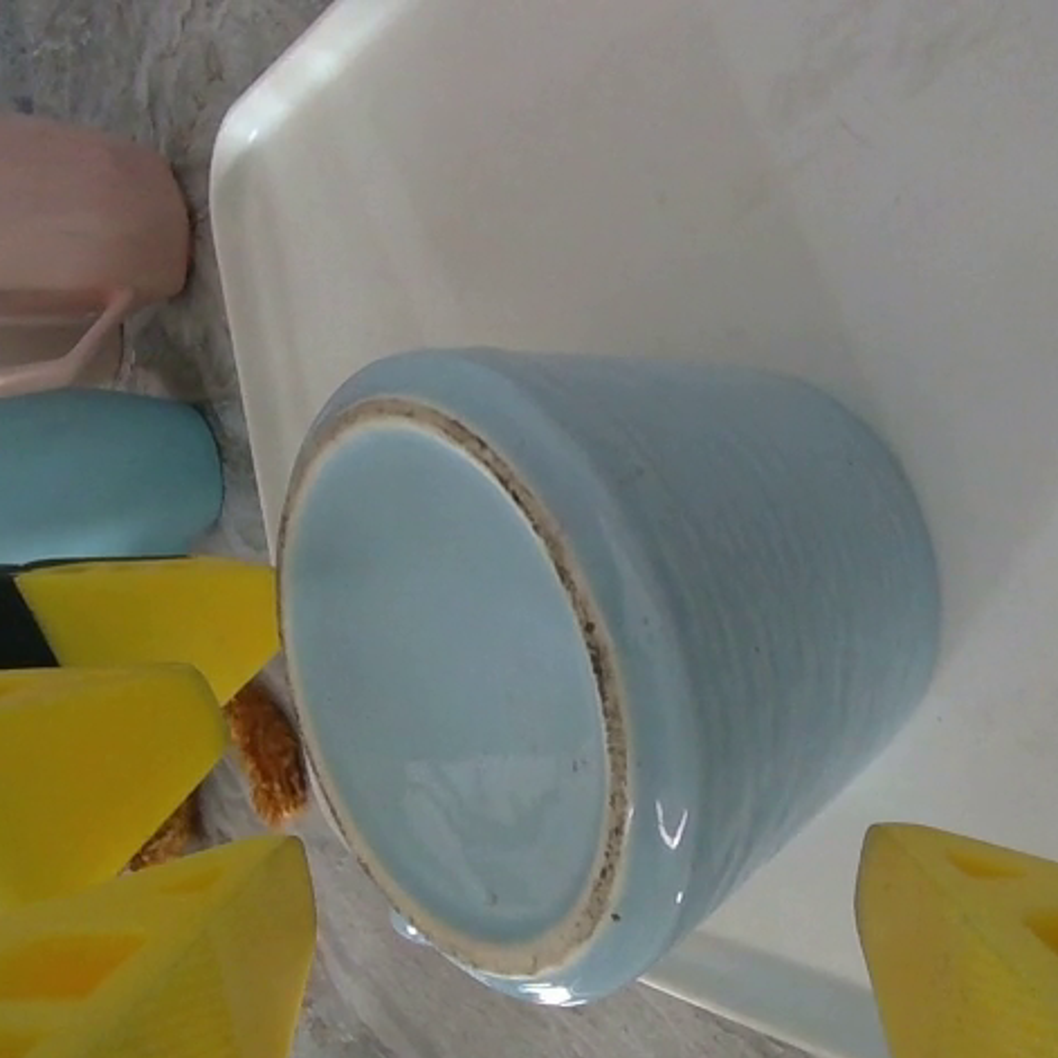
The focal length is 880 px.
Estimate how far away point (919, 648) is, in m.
0.157
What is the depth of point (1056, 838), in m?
0.153
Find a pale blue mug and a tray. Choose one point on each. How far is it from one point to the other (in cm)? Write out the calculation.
Pale blue mug: pixel (609, 605), depth ≈ 10.2 cm
Tray: pixel (1000, 219), depth ≈ 14.4 cm
Offset across the image ≈ 9.0 cm
Depth offset = 14.4 − 10.2 = 4.2 cm
Straight-line distance = √(offset across the image² + depth offset²) = √(9.0² + 4.2²) = 9.9 cm
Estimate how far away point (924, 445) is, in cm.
15.9
